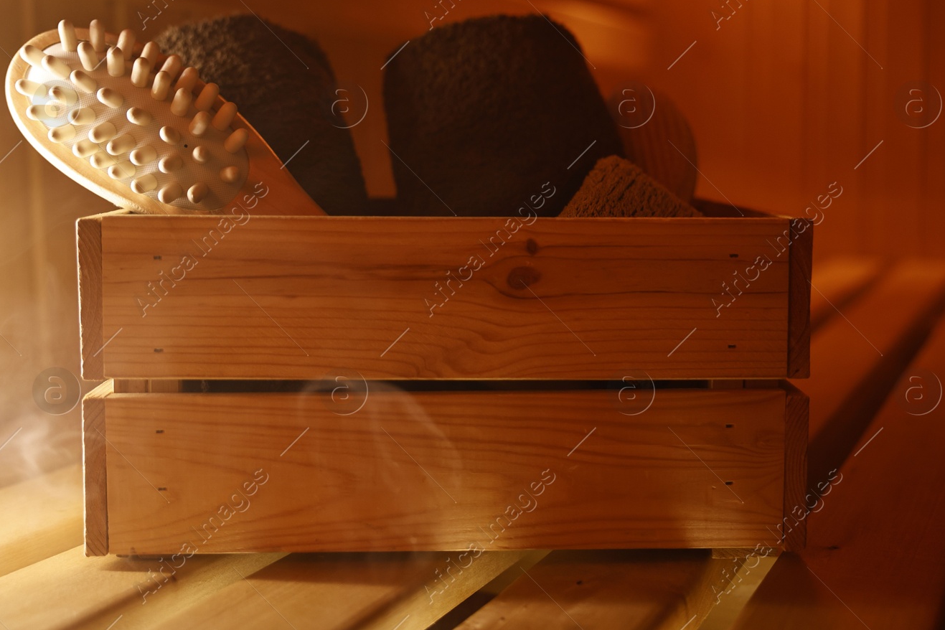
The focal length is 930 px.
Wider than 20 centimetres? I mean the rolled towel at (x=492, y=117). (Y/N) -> N
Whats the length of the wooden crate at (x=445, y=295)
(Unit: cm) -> 29.6 centimetres
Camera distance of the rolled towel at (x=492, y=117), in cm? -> 46.3 centimetres
